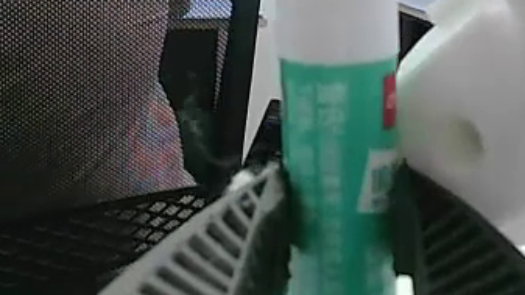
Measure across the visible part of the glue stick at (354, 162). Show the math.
True size ~ 1.9 cm
Edge pixels: (284, 162), (396, 162)
Apparent size = 396 - 284 = 112 px
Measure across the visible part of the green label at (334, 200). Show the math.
True size ~ 1.5 cm
Edge pixels: (297, 201), (388, 200)
Apparent size = sqrt((388 - 297)**2 + (201 - 200)**2) = 91 px
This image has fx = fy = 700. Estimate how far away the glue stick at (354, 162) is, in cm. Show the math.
Distance = focal length * true size / apparent size = 700 * 1.9 / 112 = 11.9 cm
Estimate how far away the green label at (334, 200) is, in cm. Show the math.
Distance = focal length * true size / apparent size = 700 * 1.5 / 91 = 11.5 cm
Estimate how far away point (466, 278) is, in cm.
9.6
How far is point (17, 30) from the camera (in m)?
0.612
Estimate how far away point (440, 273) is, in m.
0.098
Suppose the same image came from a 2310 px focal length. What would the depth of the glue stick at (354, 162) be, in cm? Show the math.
Distance = focal length * true size / apparent size = 2310 * 1.9 / 112 = 39.2 cm
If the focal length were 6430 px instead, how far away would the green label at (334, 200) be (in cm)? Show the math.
Distance = focal length * true size / apparent size = 6430 * 1.5 / 91 = 106.0 cm
